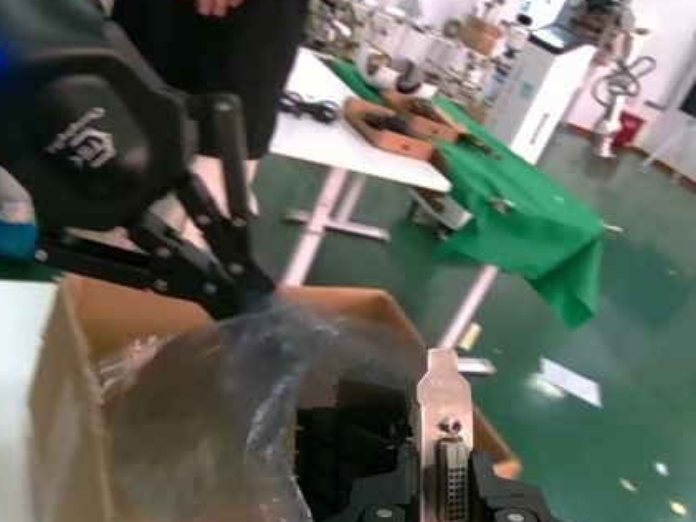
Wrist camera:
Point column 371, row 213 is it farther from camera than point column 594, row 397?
yes
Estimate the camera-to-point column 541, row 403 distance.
233 cm
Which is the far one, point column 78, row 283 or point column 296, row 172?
point column 296, row 172
